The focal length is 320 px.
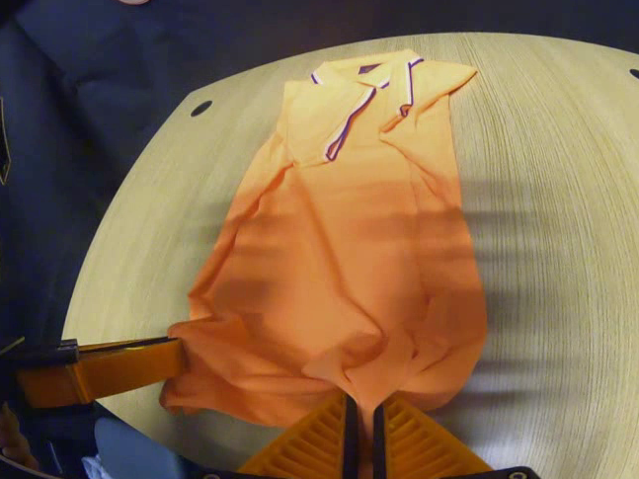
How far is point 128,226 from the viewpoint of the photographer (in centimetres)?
45.8

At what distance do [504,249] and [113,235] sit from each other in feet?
1.867

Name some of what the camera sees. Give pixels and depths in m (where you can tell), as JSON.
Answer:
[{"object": "pale wooden table", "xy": [632, 258]}, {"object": "orange polo shirt", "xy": [347, 268], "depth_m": 0.242}]

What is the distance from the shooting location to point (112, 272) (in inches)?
16.43

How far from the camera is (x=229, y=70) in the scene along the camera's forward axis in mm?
651

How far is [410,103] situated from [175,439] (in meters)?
0.486

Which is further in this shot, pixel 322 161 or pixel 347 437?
pixel 322 161

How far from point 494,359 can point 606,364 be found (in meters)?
0.090

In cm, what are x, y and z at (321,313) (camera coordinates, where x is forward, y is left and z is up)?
(22.2, -0.1, -6.0)

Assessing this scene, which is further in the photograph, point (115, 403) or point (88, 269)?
point (88, 269)

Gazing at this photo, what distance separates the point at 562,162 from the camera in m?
0.226

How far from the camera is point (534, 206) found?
0.714ft

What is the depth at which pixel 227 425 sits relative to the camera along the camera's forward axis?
0.222m

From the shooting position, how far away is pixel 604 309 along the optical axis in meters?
0.153

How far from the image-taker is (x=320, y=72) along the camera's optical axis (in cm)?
44.8

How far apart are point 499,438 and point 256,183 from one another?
340mm

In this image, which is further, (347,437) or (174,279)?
(174,279)

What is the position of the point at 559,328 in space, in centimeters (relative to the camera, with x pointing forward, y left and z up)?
(16.5, -16.4, -6.7)
